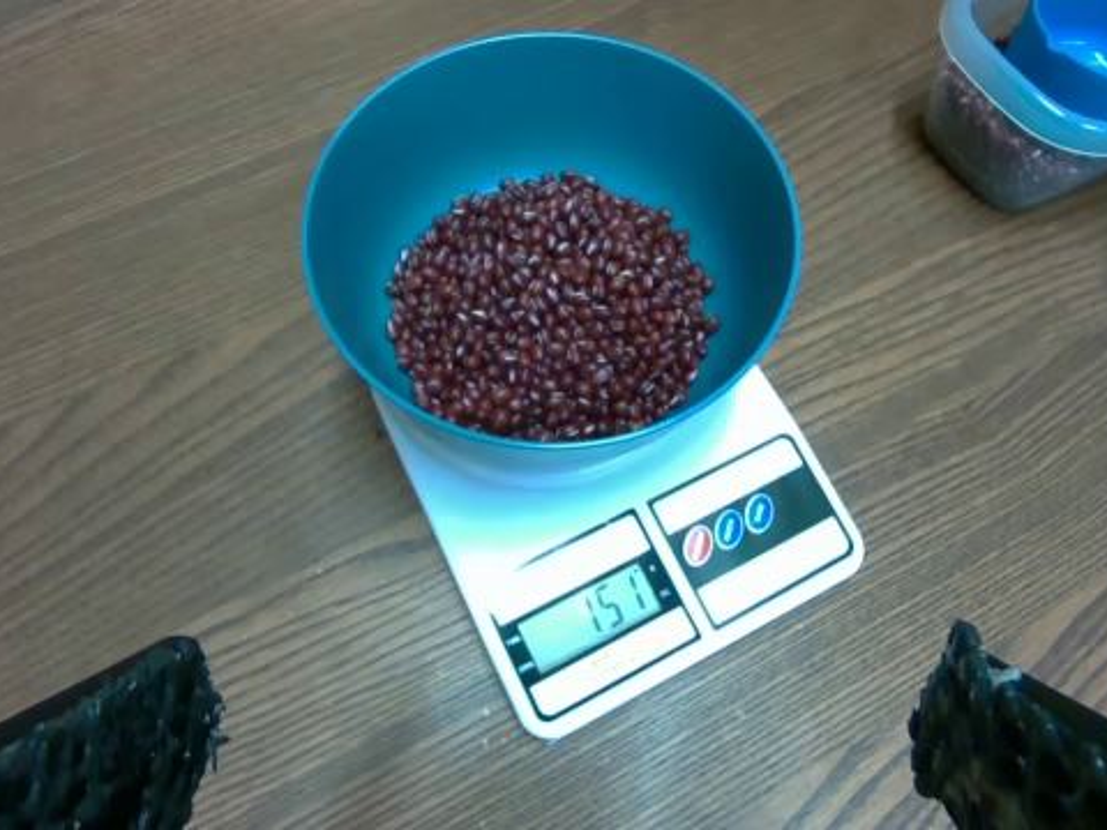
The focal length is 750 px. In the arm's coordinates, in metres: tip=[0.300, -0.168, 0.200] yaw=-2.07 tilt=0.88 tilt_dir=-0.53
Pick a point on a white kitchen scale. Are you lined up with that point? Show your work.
White kitchen scale: pixel (628, 561)
Spot straight below the gripper: (554, 729)
Gap right in the picture ~ 0.027 m
Gap up in the picture ~ 0.060 m
Picture right, in the arm's axes = (cos(yaw), sin(yaw)) = (cos(-2.07), sin(-2.07)) = (-0.479, -0.878)
Picture up, in the arm's axes = (-sin(yaw), cos(yaw)) = (0.878, -0.479)
Move = gap right * picture right + gap up * picture up = 0.027 * (-0.479, -0.878) + 0.060 * (0.878, -0.479) = (0.040, -0.052) m
Goal = tip + move = (0.300, -0.168) + (0.040, -0.052) = (0.340, -0.220) m
Distance to move = sqrt(0.040**2 + (-0.052)**2) = 0.066 m
Lined up (within 0.02 m)? 0.066 >= 0.02, so no
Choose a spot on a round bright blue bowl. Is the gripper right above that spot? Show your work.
Round bright blue bowl: pixel (545, 102)
Spot straight below the gripper: (554, 729)
Gap right in the picture ~ -0.010 m
Gap up in the picture ~ 0.231 m
Picture right, in the arm's axes = (cos(yaw), sin(yaw)) = (cos(-2.07), sin(-2.07)) = (-0.479, -0.878)
Picture up, in the arm's axes = (-sin(yaw), cos(yaw)) = (0.878, -0.479)
Move = gap right * picture right + gap up * picture up = -0.010 * (-0.479, -0.878) + 0.231 * (0.878, -0.479) = (0.208, -0.102) m
Goal = tip + move = (0.300, -0.168) + (0.208, -0.102) = (0.508, -0.270) m
Distance to move = sqrt(0.208**2 + (-0.102)**2) = 0.232 m
Lined up (within 0.02 m)? 0.232 >= 0.02, so no
